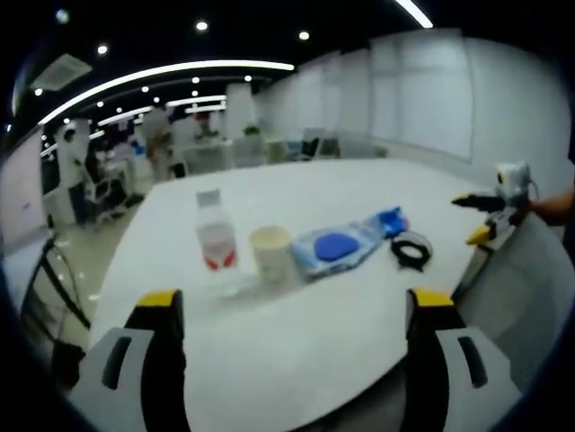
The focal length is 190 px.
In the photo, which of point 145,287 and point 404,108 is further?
point 404,108

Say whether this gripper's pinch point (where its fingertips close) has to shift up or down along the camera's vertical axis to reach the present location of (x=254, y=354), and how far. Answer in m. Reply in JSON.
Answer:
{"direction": "down", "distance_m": 0.131}

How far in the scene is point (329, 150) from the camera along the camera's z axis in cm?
256.1

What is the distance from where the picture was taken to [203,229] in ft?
0.748

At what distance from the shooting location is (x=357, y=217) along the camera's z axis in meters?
0.555

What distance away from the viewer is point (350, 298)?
283 mm

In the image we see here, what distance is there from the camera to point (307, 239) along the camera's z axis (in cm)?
41.7

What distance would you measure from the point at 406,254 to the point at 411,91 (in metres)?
2.660

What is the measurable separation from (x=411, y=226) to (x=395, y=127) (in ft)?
8.019

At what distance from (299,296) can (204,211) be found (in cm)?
19.6

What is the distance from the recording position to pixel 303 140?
305.1 centimetres

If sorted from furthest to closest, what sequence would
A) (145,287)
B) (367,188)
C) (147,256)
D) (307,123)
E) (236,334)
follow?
(307,123)
(367,188)
(147,256)
(145,287)
(236,334)

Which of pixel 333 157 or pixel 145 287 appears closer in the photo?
pixel 145 287

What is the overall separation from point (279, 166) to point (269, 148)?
2153 mm

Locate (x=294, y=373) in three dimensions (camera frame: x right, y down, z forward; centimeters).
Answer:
(0.1, 19.2, 17.0)

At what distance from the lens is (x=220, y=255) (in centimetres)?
24.5

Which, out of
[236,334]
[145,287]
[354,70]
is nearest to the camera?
[236,334]

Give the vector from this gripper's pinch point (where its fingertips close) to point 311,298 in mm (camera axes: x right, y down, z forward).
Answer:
(31, 88, 163)

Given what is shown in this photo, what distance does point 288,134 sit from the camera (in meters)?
4.745

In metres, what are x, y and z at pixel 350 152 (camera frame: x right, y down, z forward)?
(0.536, -0.565, 1.671)

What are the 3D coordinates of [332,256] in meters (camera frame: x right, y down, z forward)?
(0.078, 0.087, 0.368)

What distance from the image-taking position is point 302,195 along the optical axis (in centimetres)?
72.0

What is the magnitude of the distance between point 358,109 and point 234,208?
9.996 feet

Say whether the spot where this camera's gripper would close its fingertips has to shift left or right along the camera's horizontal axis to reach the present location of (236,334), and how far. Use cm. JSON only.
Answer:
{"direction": "left", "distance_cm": 7.7}

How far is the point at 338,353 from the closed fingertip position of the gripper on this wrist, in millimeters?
161

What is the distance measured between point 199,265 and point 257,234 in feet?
0.510

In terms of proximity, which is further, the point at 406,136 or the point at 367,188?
the point at 406,136
